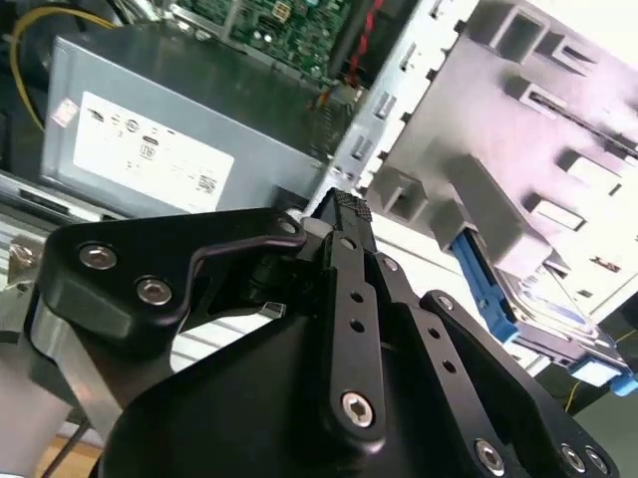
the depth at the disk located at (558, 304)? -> 30.8 cm
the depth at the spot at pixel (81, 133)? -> 20.2 cm
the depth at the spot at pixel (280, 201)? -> 21.6 cm
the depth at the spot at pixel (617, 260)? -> 41.9 cm
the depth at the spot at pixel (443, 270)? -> 43.5 cm
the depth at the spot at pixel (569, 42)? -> 28.5 cm
